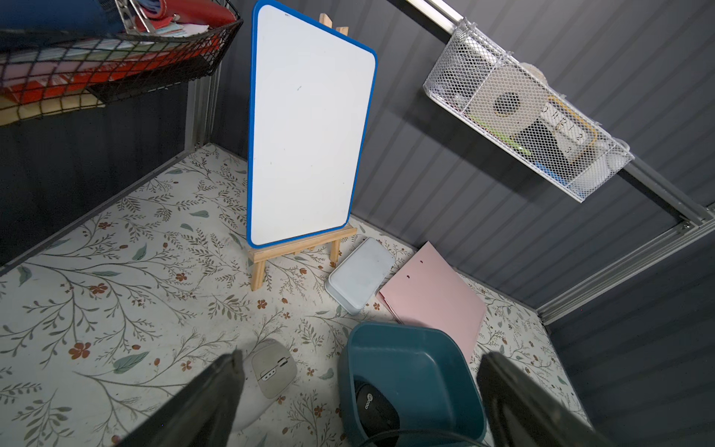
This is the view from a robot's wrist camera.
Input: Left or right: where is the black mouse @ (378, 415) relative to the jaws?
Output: Right.
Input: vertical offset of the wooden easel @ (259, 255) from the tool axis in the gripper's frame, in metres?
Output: 0.123 metres down.
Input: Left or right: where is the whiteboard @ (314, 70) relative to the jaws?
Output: Left.
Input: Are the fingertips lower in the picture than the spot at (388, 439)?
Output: No.
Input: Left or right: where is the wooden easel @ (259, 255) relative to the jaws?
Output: Left.
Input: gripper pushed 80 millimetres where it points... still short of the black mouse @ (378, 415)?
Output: Yes.
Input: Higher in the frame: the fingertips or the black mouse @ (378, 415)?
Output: The fingertips.
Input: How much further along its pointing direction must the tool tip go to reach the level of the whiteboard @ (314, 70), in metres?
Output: 0.333 metres.
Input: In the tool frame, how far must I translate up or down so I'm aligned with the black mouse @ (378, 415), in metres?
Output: 0.306 metres down.
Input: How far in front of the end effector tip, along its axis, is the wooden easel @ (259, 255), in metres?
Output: 0.255 metres.
